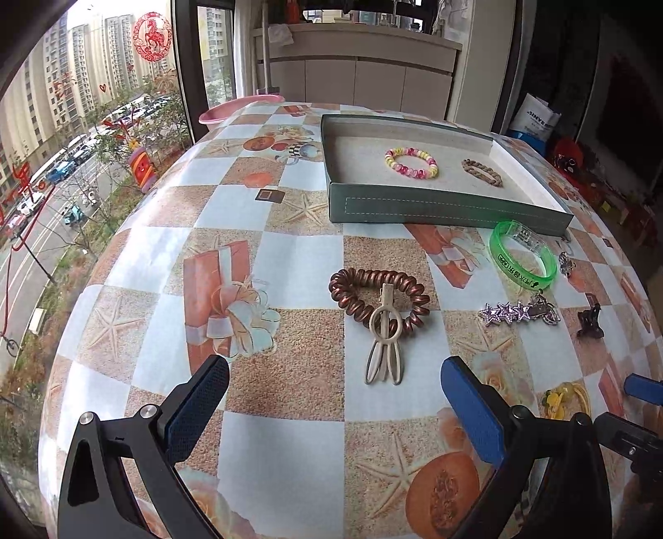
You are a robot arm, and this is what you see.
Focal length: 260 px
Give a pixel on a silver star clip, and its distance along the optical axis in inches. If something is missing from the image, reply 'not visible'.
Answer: column 518, row 314, 5.7 inches
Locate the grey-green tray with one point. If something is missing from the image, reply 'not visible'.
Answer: column 435, row 210
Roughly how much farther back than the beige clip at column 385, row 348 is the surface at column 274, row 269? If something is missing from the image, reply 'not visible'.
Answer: Approximately 1.4 inches.
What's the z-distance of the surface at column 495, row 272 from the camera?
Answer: Its depth is about 7.0 inches.
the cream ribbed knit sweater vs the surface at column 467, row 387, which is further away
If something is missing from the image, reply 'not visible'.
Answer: not visible
